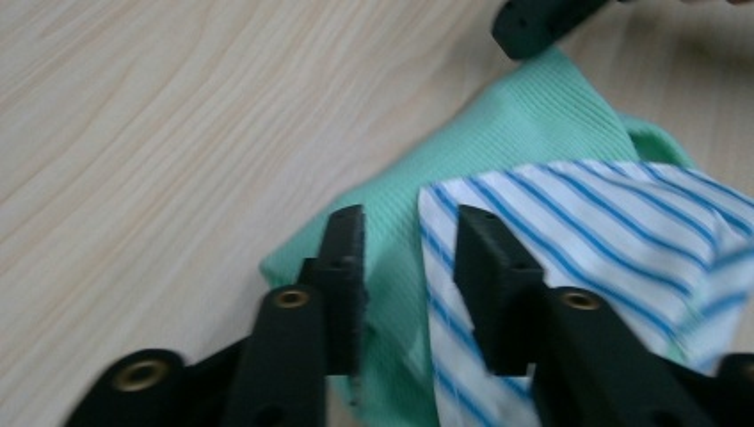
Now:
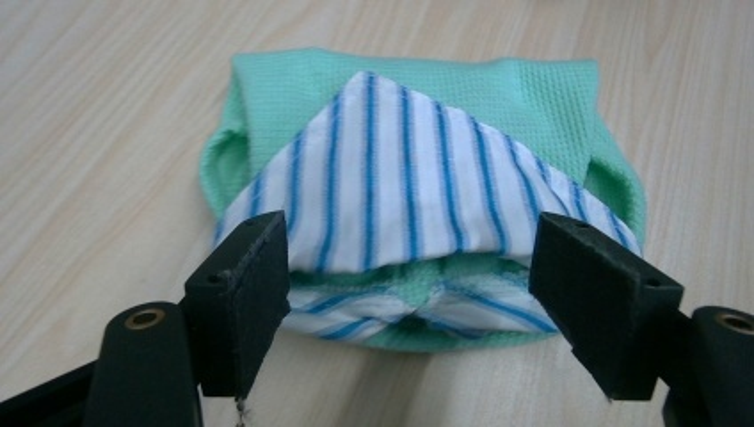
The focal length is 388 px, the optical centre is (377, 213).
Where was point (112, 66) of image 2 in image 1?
[207, 140]
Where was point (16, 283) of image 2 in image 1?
hidden
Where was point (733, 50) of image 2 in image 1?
out of view
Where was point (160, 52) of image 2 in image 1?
[259, 127]
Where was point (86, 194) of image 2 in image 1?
[176, 299]
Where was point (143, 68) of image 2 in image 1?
[240, 145]
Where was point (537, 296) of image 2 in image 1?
on the gripper
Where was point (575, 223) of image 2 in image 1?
on the gripper
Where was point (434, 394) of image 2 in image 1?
out of view
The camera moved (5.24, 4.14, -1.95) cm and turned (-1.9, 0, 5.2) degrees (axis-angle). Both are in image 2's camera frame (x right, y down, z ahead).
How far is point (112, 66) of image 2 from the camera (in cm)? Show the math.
Match in image 1: (207, 140)
Lens distortion: small
With the camera's turn undone = (207, 140) rotated by (1.9, 0, -5.2) degrees = (199, 142)
Parallax in x = 199 - 112 = 87 px
Pixels from centre = 199 - 377 = -178 px
Depth = (focal length · move right - pixels from centre · move ahead) / parallax = (388 · 5.24 - (-178) · (-1.95)) / 87 = (2033.12 - 347.1) / 87 = 1686.02 / 87 = 19.4 cm
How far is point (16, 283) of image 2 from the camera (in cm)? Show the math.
Match in image 1: hidden, so can't triangulate
Depth by eye ≈ 14.7 cm
